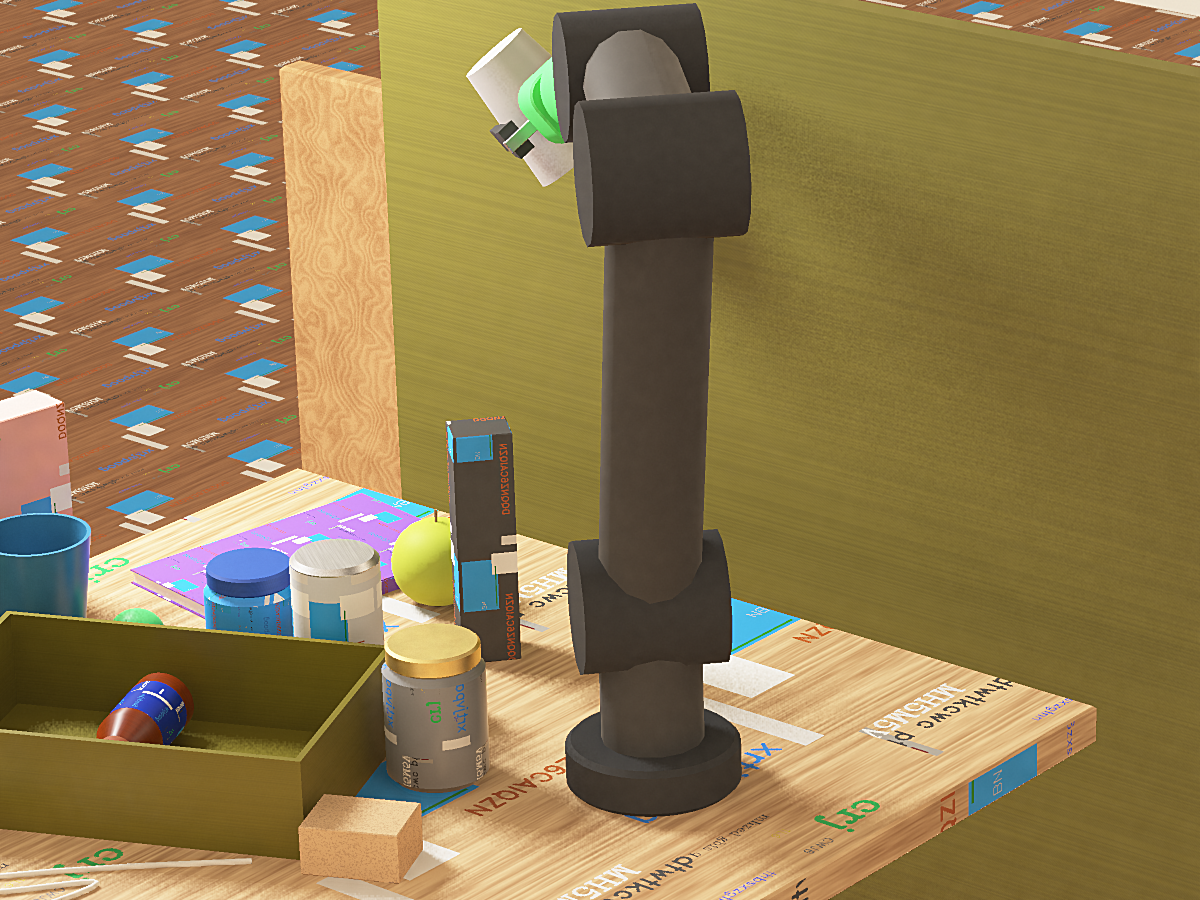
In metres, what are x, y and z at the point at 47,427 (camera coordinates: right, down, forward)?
(-0.422, -0.017, 3.672)

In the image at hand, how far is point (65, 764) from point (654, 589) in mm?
427

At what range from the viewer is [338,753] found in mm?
3355

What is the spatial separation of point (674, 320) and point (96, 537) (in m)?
3.21

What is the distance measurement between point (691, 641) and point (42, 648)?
0.52 metres

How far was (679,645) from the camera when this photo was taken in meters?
3.32

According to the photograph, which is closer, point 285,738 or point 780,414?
point 285,738

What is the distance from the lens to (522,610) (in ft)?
12.13

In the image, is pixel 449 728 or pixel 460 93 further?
pixel 460 93

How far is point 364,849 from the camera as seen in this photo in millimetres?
3265

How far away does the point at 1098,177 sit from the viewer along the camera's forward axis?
3.53 metres

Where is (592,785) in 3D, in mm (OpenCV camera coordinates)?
(-5, 234, 3359)

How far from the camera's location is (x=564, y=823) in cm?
334.7

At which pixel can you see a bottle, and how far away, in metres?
[150, 712], 3.432 metres

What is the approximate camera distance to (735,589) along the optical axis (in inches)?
153.30

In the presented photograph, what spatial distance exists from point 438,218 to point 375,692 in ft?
2.21

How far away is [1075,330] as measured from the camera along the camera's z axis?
3.58 metres

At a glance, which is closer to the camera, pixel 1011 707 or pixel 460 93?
pixel 1011 707
